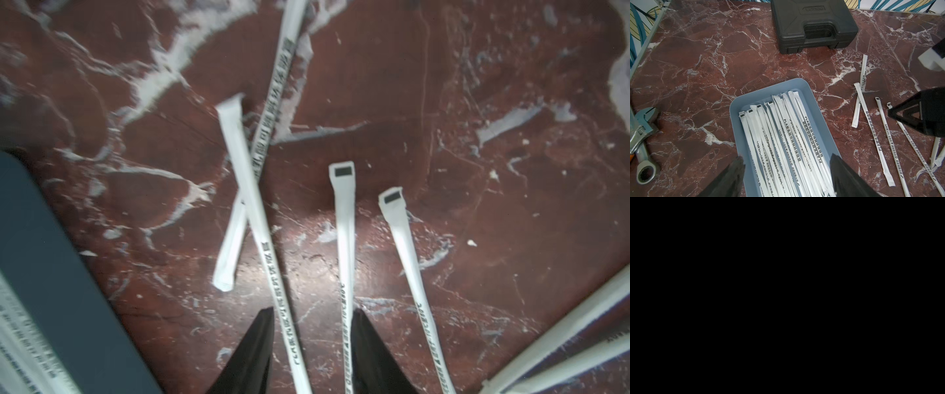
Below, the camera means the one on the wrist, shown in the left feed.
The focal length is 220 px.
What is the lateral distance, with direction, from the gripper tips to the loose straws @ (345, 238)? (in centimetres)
Best guess: 2.1 cm to the right.
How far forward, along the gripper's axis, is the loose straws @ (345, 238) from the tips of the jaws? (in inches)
2.1 in in the pointing direction.
